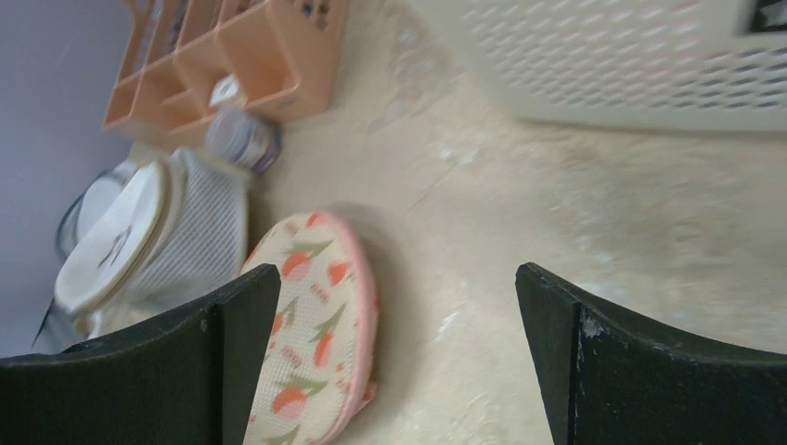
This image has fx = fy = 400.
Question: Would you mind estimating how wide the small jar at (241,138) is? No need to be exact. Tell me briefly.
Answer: 5 cm

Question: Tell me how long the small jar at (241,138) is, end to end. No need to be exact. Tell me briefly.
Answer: About 8 cm.

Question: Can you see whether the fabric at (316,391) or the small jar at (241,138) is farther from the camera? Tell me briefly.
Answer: Farther: the small jar

